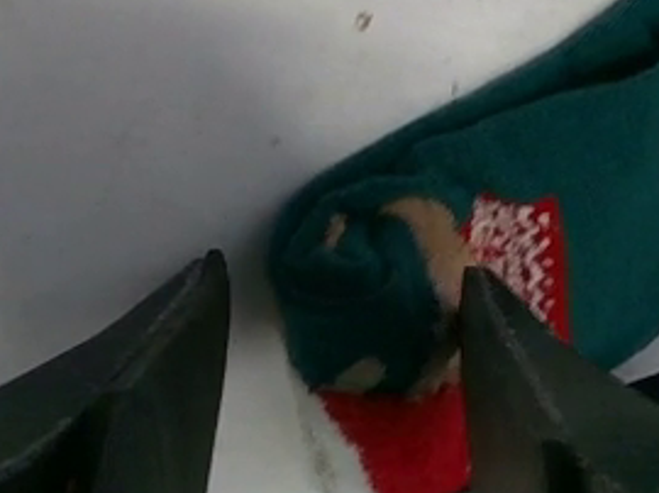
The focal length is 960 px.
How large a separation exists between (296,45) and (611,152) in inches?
2.83

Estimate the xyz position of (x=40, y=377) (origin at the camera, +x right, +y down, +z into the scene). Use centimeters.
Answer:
(-2.9, 1.3, 9.9)

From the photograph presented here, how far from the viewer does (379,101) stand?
0.15 meters

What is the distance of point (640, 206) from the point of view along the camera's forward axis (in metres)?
0.19

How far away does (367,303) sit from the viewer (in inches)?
5.83

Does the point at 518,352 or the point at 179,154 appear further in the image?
the point at 179,154

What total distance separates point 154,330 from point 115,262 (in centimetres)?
3.4

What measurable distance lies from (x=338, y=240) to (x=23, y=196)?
0.156 ft

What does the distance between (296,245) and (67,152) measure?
3.9cm

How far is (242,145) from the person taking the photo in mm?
145

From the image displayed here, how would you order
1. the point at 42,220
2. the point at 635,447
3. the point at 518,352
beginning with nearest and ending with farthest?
the point at 635,447 < the point at 518,352 < the point at 42,220

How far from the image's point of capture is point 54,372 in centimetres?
10.0

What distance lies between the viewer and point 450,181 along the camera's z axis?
0.16 metres

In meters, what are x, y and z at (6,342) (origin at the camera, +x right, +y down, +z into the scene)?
(-0.046, 0.014, 0.141)

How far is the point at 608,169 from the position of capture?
0.18m

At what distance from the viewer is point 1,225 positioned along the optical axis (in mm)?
131

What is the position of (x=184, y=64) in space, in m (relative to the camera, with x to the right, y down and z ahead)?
(-0.020, -0.026, 0.133)

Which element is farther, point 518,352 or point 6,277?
point 6,277

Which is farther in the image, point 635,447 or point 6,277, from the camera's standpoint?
point 6,277

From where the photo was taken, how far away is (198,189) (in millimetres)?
145

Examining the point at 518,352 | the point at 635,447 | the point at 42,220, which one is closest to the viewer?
the point at 635,447

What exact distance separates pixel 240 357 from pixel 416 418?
32mm

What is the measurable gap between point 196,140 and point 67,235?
0.02m
